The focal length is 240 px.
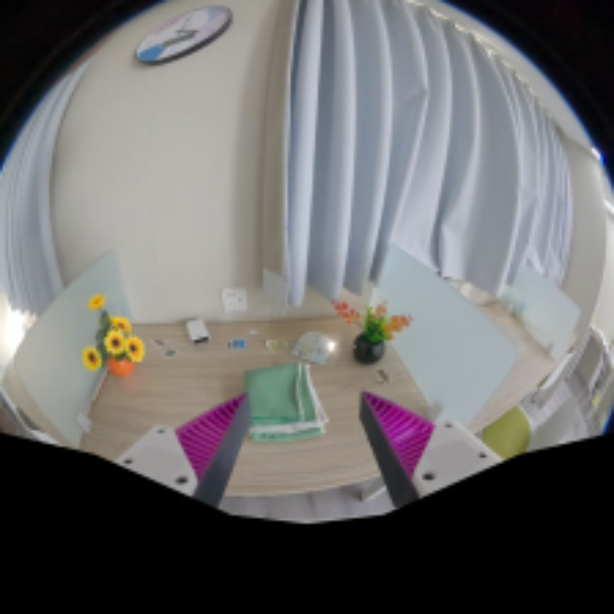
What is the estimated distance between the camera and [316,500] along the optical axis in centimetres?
95.0

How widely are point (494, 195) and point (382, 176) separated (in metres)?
0.674

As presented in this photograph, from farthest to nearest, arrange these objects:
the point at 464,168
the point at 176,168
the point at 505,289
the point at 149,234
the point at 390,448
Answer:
the point at 505,289 → the point at 464,168 → the point at 149,234 → the point at 176,168 → the point at 390,448

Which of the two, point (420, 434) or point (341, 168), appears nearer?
point (420, 434)

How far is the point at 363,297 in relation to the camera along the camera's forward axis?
936mm

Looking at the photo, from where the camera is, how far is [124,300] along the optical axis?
706mm

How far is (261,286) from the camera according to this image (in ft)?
2.699

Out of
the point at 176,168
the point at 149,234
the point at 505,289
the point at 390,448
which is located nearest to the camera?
the point at 390,448

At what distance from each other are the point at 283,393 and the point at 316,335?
0.950 ft

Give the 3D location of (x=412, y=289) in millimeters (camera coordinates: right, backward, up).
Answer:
(306, -652, 50)

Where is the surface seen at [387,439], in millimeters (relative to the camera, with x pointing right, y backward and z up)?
(38, -95, -63)

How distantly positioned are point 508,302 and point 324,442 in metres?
1.461

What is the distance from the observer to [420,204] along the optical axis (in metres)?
0.786

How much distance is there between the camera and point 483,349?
1.320 ft

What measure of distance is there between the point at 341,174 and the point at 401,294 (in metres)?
0.401

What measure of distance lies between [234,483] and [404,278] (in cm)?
71.3

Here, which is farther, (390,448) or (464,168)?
(464,168)

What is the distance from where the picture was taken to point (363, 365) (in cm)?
72.9

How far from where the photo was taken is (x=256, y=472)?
1.366 ft

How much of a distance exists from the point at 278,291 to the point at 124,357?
492 millimetres

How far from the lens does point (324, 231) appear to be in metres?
0.673

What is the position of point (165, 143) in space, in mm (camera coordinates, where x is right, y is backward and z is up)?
(-423, -489, 485)
